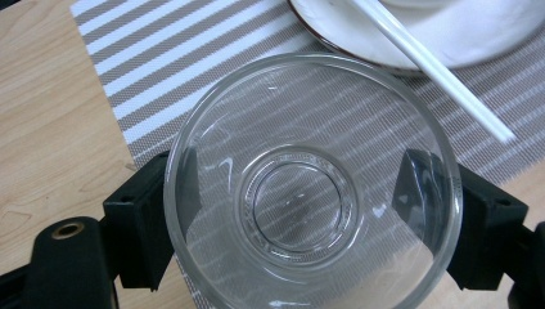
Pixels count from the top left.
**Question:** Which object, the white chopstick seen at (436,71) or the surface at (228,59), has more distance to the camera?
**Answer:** The surface at (228,59)

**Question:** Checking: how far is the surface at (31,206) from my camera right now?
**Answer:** 20 cm

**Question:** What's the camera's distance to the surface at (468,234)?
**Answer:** 7 cm

